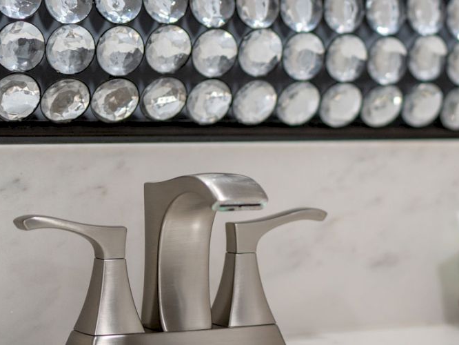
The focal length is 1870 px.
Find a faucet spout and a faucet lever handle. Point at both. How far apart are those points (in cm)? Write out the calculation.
Faucet spout: pixel (185, 244), depth ≈ 119.5 cm
Faucet lever handle: pixel (101, 279), depth ≈ 117.5 cm
Difference in the image plane ≈ 5.4 cm
Depth difference = 119.5 - 117.5 = 2.0 cm
Distance = √(difference in the image plane² + depth difference²) = √(5.4² + 2.0²) = 5.8 cm
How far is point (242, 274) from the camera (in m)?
1.215
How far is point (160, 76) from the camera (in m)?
1.272
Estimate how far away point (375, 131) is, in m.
1.354
